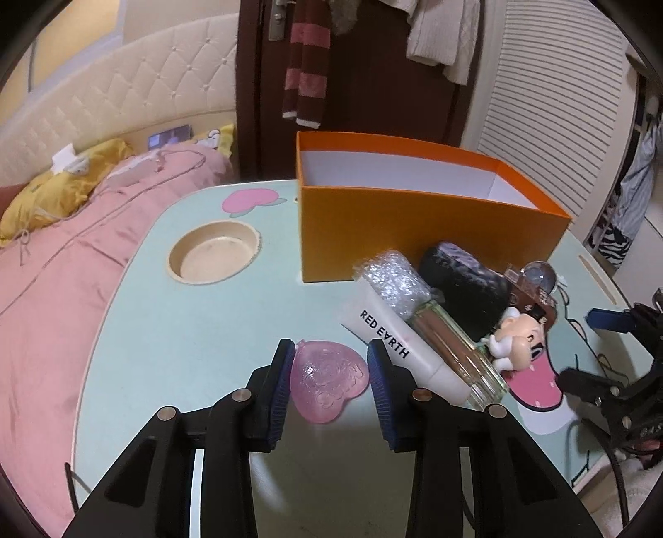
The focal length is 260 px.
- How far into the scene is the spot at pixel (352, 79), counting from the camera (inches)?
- 23.9in
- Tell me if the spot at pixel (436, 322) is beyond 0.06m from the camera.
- yes
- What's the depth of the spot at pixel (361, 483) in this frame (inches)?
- 3.3in
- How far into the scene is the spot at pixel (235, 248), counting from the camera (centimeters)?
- 20.1cm
